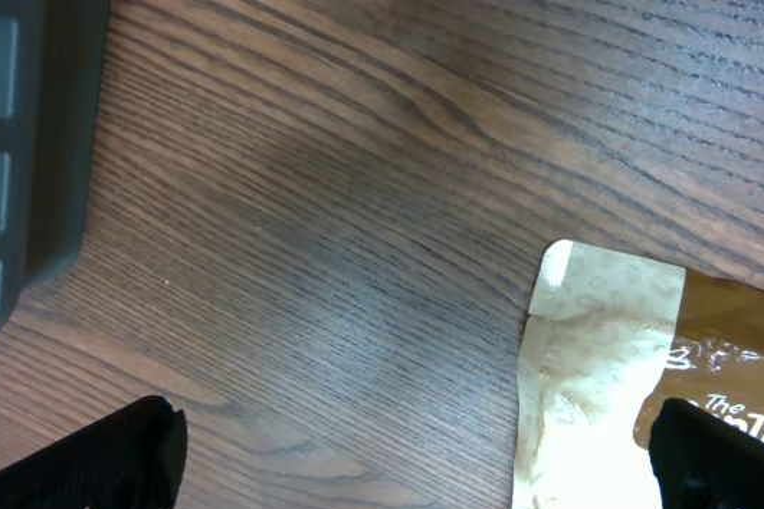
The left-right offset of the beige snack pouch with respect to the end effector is 8.4 centimetres right.
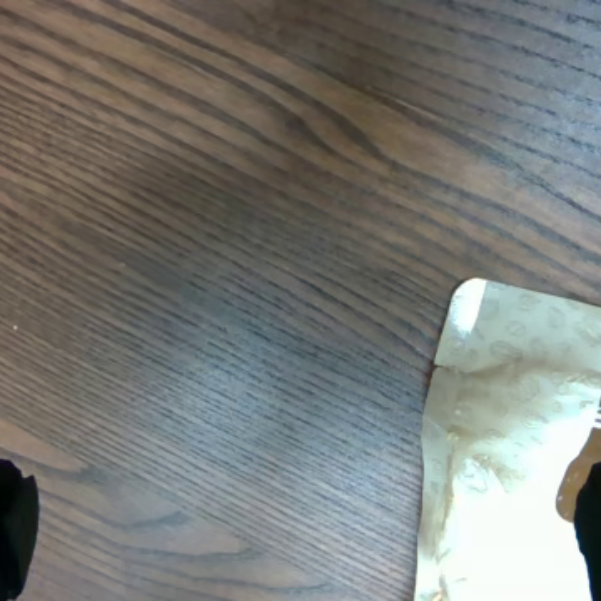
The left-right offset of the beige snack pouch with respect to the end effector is 8.4 centimetres right.
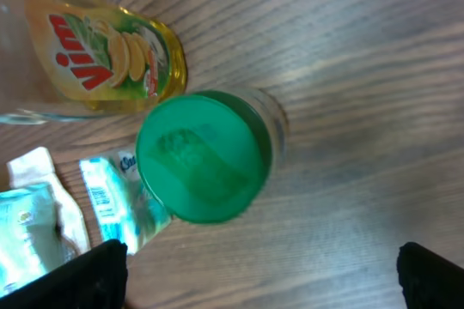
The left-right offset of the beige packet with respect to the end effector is 22.6 centimetres left.
